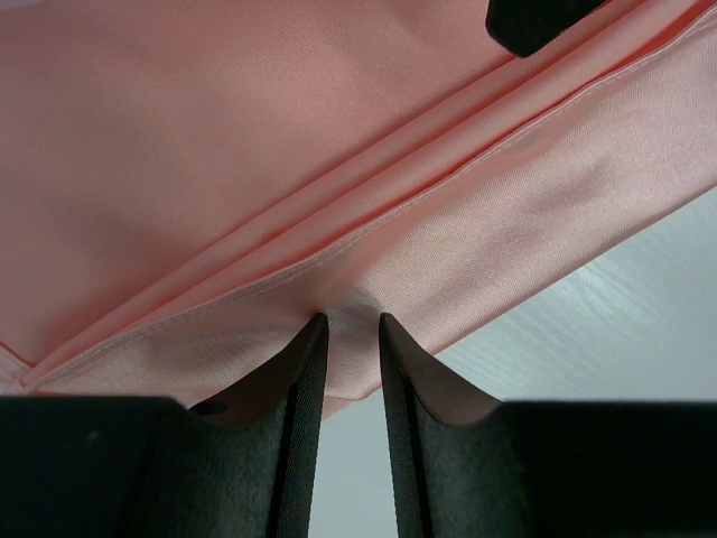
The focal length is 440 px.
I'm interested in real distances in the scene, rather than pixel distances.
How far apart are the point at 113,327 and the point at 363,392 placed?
0.296 ft

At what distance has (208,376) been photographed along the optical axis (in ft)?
0.487

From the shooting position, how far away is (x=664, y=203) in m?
0.166

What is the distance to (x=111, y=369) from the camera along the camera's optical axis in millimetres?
137

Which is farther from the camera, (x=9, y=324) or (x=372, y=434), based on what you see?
(x=372, y=434)

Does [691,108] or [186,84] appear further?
[691,108]

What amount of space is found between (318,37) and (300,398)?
0.295 ft

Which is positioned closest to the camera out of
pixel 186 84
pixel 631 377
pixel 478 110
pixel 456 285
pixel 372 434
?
pixel 186 84

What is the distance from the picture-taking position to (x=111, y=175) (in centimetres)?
11.5

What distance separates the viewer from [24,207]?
0.113 meters

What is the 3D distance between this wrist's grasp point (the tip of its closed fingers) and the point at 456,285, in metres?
0.041

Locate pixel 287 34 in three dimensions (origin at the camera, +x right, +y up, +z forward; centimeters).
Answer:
(-1.8, 6.0, 11.1)

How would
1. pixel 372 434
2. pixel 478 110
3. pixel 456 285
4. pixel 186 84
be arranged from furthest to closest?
pixel 372 434 → pixel 456 285 → pixel 478 110 → pixel 186 84

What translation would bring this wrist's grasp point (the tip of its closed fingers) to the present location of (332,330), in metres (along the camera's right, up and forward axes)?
(-0.006, -0.002, 0.003)

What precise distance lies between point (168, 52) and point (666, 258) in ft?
0.639

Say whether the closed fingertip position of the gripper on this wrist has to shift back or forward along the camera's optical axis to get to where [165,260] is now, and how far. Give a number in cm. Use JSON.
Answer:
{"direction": "back", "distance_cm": 2.1}

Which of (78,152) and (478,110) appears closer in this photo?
(78,152)

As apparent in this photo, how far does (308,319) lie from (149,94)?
0.081 meters

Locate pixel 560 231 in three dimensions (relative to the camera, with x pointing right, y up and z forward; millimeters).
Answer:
(73, 15, 159)

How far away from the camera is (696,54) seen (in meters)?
0.141

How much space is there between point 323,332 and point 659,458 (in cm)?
10.4

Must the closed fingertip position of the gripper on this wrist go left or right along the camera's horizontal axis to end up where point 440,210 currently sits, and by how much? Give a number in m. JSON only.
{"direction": "right", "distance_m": 0.030}

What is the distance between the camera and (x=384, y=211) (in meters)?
0.136

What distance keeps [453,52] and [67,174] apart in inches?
4.28

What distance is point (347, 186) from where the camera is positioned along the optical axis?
0.131 meters

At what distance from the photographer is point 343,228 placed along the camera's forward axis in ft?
0.441

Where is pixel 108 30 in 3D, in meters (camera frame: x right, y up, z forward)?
(-0.059, 0.056, 0.102)
